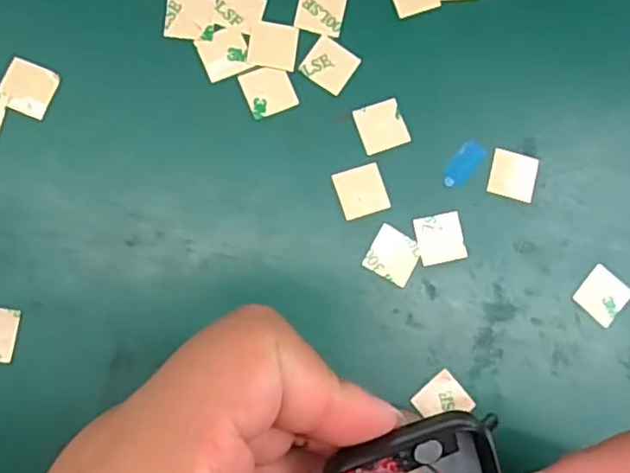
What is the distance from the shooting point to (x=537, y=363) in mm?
213

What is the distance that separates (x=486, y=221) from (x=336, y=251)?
0.167 feet

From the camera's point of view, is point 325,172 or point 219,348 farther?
point 325,172

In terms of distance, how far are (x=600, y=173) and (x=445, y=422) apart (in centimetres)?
11.0

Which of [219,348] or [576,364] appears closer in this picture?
[219,348]

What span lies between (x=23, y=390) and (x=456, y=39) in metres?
0.174

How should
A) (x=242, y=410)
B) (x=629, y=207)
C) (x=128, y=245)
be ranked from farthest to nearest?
(x=629, y=207), (x=128, y=245), (x=242, y=410)

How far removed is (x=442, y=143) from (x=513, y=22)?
1.97 inches

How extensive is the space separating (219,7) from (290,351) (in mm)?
121

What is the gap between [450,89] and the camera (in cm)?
22.1

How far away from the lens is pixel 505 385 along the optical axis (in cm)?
21.0

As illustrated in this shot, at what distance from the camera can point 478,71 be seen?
0.222 m

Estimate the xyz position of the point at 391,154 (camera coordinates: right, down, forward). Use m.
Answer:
(0.025, -0.027, 0.215)

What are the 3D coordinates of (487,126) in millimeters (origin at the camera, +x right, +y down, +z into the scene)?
(57, -36, 220)

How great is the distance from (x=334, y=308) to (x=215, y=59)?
0.087 meters

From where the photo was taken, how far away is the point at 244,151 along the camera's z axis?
0.209m

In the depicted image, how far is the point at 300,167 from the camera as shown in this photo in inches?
8.29

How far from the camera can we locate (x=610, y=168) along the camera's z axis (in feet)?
0.736

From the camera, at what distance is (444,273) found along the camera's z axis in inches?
8.35

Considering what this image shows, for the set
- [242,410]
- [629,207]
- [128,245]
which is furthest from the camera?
[629,207]

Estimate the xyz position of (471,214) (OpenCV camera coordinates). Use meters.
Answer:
(0.051, -0.007, 0.216)

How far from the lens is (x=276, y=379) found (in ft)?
0.470

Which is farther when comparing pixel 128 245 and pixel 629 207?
pixel 629 207
